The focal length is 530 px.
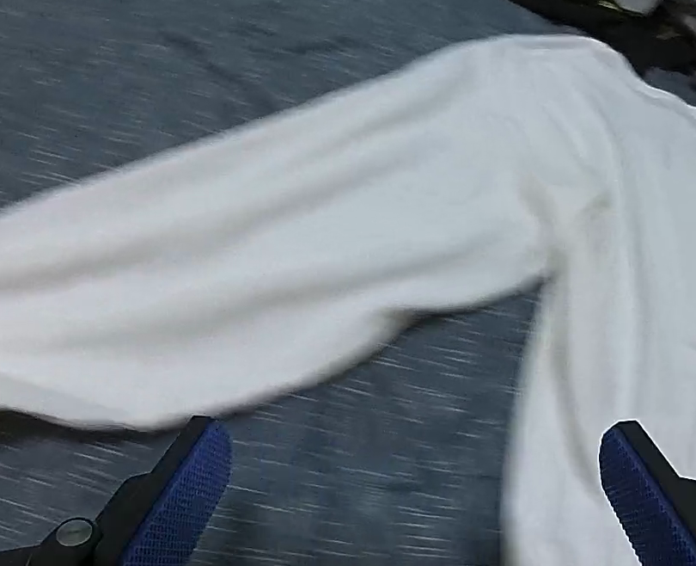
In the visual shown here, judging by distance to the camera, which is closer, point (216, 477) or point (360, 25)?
point (216, 477)

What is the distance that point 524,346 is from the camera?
269mm

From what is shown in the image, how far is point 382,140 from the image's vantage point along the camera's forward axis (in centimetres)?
30.6

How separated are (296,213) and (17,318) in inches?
5.75

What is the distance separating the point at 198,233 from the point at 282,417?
9.4 centimetres

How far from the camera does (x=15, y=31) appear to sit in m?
0.30

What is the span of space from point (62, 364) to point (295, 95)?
8.35 inches

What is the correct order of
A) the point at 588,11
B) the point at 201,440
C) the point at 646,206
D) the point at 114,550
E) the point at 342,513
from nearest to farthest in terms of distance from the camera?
the point at 114,550
the point at 201,440
the point at 342,513
the point at 646,206
the point at 588,11

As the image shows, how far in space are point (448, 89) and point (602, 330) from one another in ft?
0.65

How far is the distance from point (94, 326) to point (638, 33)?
606 mm

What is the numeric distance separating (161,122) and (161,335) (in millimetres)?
131

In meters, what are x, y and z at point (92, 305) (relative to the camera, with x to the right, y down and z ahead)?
(-0.114, 0.010, 0.216)

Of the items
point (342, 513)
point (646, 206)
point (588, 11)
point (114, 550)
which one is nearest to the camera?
point (114, 550)

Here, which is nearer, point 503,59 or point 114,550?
point 114,550

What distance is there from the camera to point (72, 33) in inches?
12.22

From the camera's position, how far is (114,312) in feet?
0.72

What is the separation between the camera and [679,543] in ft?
0.23

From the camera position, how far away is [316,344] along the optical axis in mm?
238

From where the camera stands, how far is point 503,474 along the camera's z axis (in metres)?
0.23

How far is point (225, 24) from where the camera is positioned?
35.2 centimetres

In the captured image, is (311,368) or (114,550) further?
(311,368)

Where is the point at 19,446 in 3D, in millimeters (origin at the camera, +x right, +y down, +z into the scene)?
(-139, 67, 185)

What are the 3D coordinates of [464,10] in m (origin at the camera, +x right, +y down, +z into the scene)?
(0.105, -0.258, 0.449)
